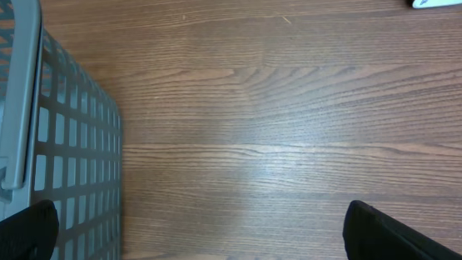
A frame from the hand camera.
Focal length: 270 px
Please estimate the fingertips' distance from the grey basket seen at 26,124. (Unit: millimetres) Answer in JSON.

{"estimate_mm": 121}

